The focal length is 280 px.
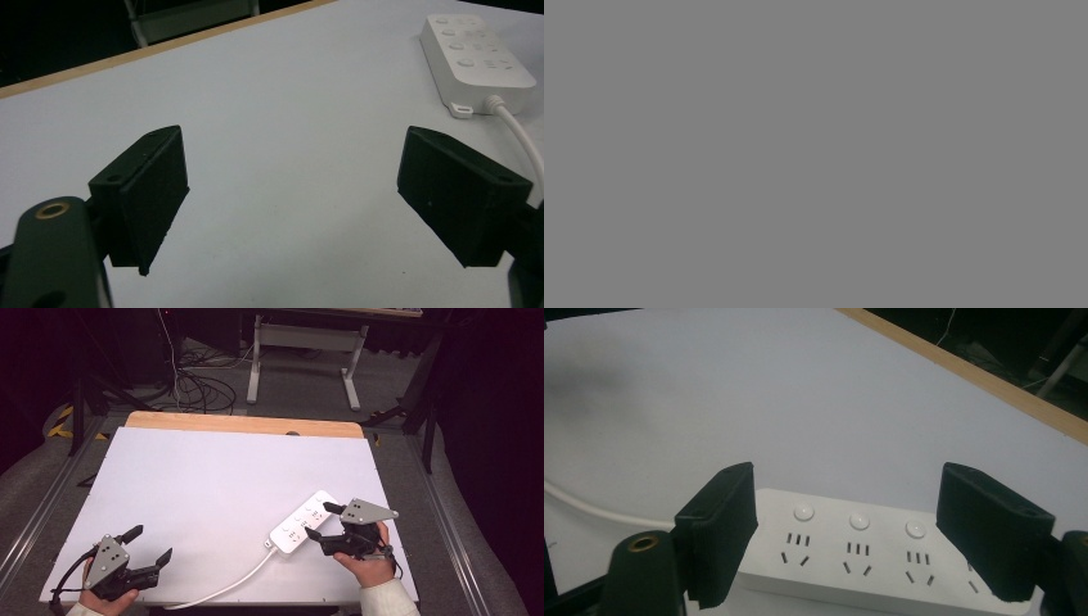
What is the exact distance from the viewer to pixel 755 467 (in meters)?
0.274

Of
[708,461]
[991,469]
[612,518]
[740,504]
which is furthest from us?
[991,469]

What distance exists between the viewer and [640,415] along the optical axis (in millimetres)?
311

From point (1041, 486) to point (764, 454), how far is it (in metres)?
0.293

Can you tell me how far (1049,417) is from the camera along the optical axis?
1.276 feet

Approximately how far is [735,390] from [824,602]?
0.270m

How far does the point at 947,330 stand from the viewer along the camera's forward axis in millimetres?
1910

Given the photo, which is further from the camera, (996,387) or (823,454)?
(996,387)

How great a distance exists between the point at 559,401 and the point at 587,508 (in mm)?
185

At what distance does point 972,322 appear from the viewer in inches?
71.96

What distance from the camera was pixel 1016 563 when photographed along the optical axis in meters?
0.069

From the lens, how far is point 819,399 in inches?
14.10

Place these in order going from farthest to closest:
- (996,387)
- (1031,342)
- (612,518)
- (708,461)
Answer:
(1031,342) → (996,387) → (708,461) → (612,518)

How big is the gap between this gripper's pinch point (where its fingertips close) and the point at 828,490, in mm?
153

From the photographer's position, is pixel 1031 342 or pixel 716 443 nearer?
pixel 716 443

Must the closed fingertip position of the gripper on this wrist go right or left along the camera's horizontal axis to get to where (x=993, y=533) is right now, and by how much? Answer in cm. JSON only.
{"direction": "right", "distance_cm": 3.9}

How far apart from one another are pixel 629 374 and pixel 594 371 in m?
0.043

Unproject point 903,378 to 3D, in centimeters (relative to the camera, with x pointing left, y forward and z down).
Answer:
(-13.1, 41.3, -12.4)

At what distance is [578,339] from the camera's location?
404mm

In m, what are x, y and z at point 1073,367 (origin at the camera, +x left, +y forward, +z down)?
(-1.236, 1.331, -0.451)

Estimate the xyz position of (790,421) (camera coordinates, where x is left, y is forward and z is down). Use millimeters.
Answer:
(29, 325, -47)

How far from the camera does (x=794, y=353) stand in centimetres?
43.2

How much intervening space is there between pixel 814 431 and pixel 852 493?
0.091 meters

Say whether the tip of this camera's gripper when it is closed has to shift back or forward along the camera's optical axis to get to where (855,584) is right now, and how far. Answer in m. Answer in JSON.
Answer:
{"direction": "forward", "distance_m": 0.064}

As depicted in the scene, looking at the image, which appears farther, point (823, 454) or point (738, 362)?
point (738, 362)

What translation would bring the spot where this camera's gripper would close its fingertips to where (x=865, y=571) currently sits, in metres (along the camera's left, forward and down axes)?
(-0.024, 0.071, 0.066)

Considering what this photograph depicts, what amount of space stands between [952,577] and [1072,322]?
186.9cm
